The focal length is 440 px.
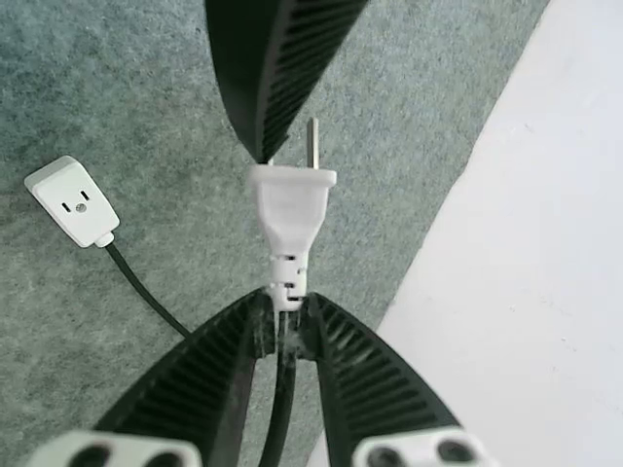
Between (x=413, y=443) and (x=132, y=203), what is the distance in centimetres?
26.6

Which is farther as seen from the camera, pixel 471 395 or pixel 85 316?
pixel 471 395

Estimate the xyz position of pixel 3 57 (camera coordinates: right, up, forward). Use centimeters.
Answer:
(-16.5, 9.1, 22.6)

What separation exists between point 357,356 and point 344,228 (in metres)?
0.333

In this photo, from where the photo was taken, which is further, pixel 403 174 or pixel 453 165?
pixel 453 165

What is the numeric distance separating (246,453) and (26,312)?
26.7cm

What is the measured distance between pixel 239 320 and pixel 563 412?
38.8 centimetres

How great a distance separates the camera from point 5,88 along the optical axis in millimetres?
231

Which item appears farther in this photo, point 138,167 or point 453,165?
point 453,165

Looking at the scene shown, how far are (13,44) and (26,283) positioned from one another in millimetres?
137

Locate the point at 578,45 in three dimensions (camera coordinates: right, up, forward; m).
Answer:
(0.290, 0.213, 0.496)

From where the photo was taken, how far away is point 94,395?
0.320 metres

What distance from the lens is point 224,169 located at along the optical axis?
32.8 cm

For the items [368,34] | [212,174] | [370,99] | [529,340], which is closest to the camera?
[212,174]

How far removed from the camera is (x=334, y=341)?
106 mm

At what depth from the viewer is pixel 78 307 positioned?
292 mm

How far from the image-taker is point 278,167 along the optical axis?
0.111m

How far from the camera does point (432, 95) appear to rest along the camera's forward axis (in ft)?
1.486

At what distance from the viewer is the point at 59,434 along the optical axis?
312 millimetres

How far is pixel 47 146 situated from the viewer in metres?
0.252

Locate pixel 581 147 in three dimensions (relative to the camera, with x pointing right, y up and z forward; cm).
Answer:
(27.0, 9.0, 45.8)

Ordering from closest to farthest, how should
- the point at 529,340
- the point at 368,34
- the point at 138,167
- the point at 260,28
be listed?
the point at 260,28
the point at 138,167
the point at 368,34
the point at 529,340

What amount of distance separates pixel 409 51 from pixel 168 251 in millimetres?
281
